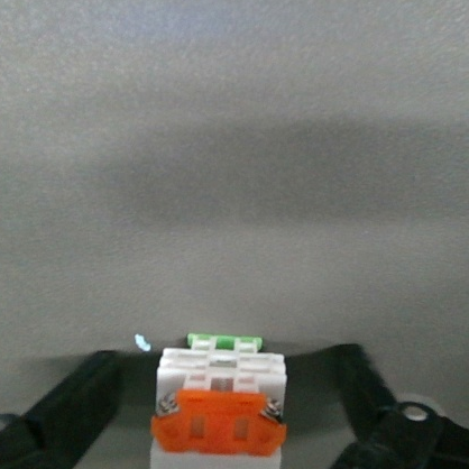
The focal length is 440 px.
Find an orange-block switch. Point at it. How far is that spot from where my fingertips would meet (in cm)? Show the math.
Where the fingertips would meet: pixel (229, 377), depth: about 16.4 cm
Orange-block switch: pixel (210, 422), depth: about 11.8 cm
Forward = object depth - fingertip depth = 11.8 - 16.4 = -4.6 cm
Right of the fingertips: about -0.2 cm
Down from the fingertips: about -0.5 cm
Distance = sqrt(forward^2 + right^2 + down^2) = sqrt((-4.6)^2 + (-0.2)^2 + (-0.5)^2) = 4.6 cm
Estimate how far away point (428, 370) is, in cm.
14.8
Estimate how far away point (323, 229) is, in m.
0.133
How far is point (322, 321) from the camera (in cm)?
14.2
